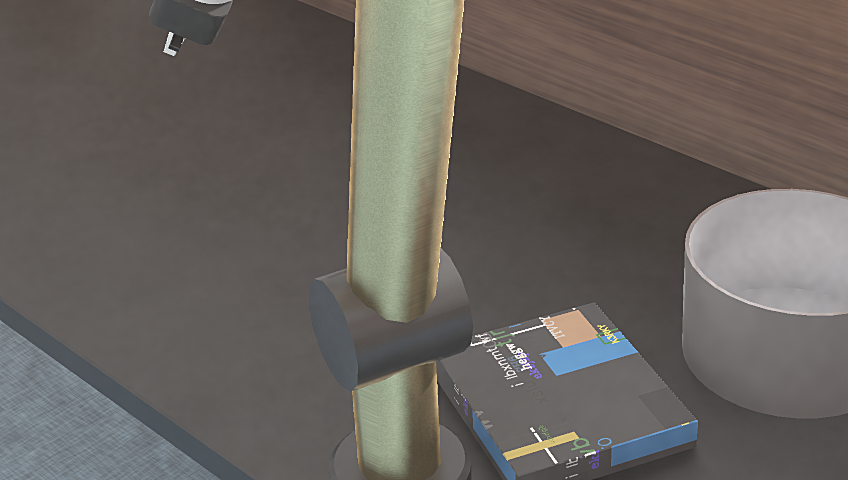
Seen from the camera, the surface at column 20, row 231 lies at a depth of 4.5 feet.
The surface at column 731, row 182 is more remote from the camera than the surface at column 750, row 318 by 1.0 feet.
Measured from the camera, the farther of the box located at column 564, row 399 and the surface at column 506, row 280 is the surface at column 506, row 280.
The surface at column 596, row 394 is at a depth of 3.6 feet.
